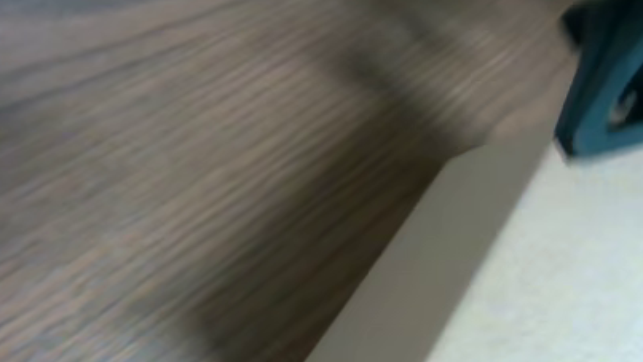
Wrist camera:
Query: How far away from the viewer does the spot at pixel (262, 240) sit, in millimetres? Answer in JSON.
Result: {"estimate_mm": 256}
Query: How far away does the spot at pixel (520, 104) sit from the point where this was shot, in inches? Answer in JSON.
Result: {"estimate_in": 14.5}
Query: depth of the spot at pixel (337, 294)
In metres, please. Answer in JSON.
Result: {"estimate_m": 0.265}
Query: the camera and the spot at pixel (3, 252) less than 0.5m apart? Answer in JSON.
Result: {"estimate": true}
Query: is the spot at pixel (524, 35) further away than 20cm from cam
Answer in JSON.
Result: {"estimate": true}
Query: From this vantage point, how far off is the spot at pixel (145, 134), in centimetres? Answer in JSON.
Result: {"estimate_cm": 24.6}
